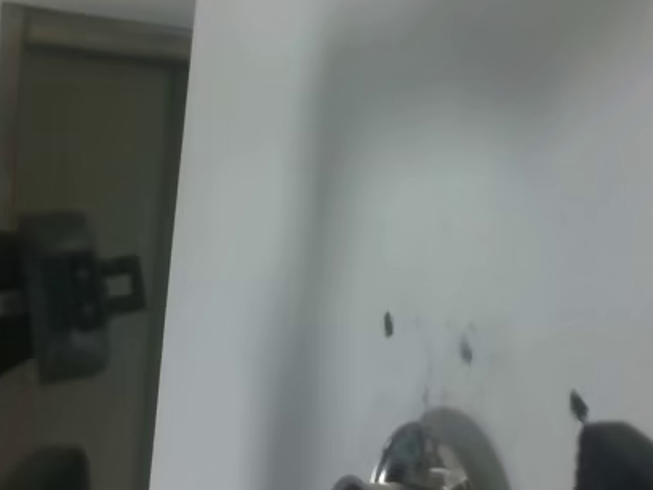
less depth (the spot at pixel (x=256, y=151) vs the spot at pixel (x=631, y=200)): spot at pixel (x=631, y=200)
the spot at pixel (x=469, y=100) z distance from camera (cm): 37.8
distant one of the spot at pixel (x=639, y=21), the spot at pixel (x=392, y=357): spot at pixel (x=392, y=357)
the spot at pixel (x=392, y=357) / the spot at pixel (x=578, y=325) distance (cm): 11.9
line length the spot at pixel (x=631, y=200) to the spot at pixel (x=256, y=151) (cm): 33.9
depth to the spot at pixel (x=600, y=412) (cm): 28.9
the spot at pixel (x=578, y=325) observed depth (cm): 30.0
